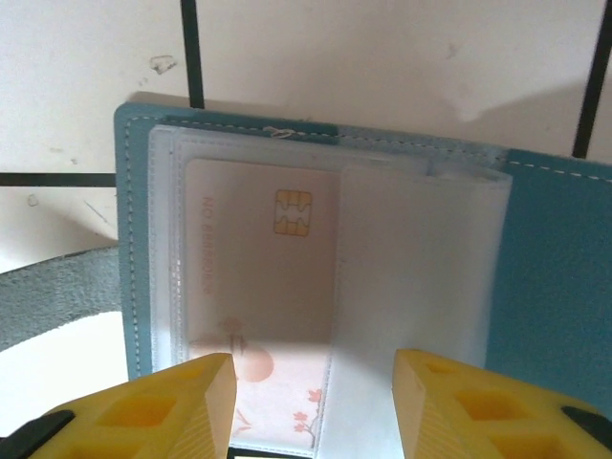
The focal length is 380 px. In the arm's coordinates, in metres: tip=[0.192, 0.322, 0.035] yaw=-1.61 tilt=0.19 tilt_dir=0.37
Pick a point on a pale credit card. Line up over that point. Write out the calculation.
Pale credit card: pixel (259, 277)
Spot straight below the gripper: (317, 343)
Gap right in the picture ≈ -0.016 m
Gap up in the picture ≈ 0.019 m
Picture right, in the arm's axes = (cos(yaw), sin(yaw)) = (cos(-1.61), sin(-1.61)) = (-0.039, -0.999)
Picture up, in the arm's axes = (-sin(yaw), cos(yaw)) = (0.999, -0.039)
Move = gap right × picture right + gap up × picture up = -0.016 × (-0.039, -0.999) + 0.019 × (0.999, -0.039) = (0.020, 0.015) m
Goal = tip + move = (0.192, 0.322) + (0.020, 0.015) = (0.212, 0.337) m
Distance to move = √(0.020² + 0.015²) = 0.025 m
Lined up before moving (within 0.02 m)? 0.025 ≥ 0.02, so no
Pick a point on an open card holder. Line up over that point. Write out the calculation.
Open card holder: pixel (559, 288)
Spot straight below the gripper: (317, 343)
Gap right in the picture ≈ 0.068 m
Gap up in the picture ≈ 0.013 m
Picture right, in the arm's axes = (cos(yaw), sin(yaw)) = (cos(-1.61), sin(-1.61)) = (-0.039, -0.999)
Picture up, in the arm's axes = (-sin(yaw), cos(yaw)) = (0.999, -0.039)
Move = gap right × picture right + gap up × picture up = 0.068 × (-0.039, -0.999) + 0.013 × (0.999, -0.039) = (0.010, -0.068) m
Goal = tip + move = (0.192, 0.322) + (0.010, -0.068) = (0.202, 0.254) m
Distance to move = √(0.010² + (-0.068)²) = 0.069 m
Lined up before moving (within 0.02 m)? 0.069 ≥ 0.02, so no
